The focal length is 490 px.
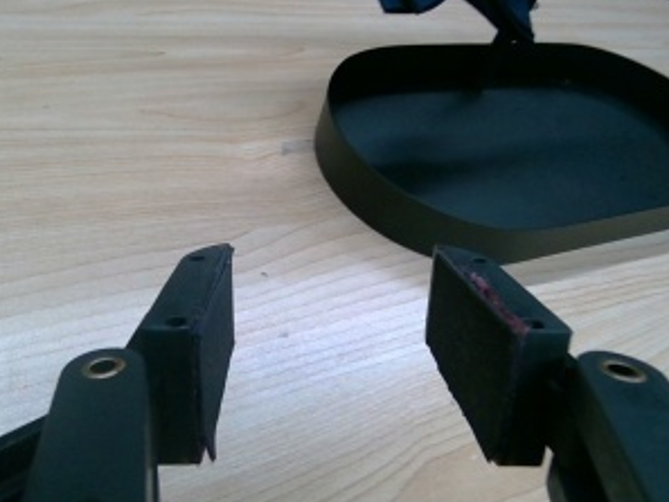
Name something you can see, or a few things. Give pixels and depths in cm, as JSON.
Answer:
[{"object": "tray", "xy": [440, 219], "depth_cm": 23.0}]

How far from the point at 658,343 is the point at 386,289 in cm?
14.1

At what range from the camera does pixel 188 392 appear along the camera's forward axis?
0.240ft

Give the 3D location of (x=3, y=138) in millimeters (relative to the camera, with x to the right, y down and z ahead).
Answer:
(-161, -55, 222)

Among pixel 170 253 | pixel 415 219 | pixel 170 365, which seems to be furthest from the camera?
pixel 415 219

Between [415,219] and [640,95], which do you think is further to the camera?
[640,95]

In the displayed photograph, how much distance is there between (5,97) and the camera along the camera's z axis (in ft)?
0.785

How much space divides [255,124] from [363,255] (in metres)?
0.104

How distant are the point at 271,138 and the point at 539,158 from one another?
0.175m

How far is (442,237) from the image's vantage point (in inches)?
9.38

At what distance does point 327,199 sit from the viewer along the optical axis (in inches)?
10.10

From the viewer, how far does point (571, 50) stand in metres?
0.385

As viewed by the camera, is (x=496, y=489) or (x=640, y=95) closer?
(x=496, y=489)

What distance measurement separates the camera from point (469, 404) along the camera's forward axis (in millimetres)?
88

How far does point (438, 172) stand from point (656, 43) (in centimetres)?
38.9

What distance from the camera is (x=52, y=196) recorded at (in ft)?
0.689

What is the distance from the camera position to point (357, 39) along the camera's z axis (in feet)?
1.229

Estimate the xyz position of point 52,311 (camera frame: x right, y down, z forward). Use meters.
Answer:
(-0.109, 0.023, 0.178)
